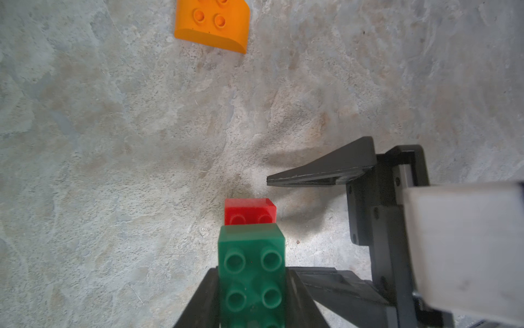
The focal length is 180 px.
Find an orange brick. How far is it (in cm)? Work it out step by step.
Position in the image: (211, 25)
Endpoints: (175, 21), (249, 27)
Size in pixels = sqrt((249 - 175)^2 + (27 - 21)^2) = 74 px
Real size: about 5.9 cm
Distance from the camera = focal length * real size / size in pixels = 180 * 5.9 / 74 = 14.4 cm
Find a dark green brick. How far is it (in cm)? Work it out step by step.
Position in the image: (252, 272)
Endpoints: (218, 275), (285, 275)
Size in pixels = 285 - 218 = 67 px
Real size: about 2.9 cm
Distance from the camera = focal length * real size / size in pixels = 180 * 2.9 / 67 = 7.8 cm
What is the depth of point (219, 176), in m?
0.175
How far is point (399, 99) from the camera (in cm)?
19.6
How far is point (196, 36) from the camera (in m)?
0.148
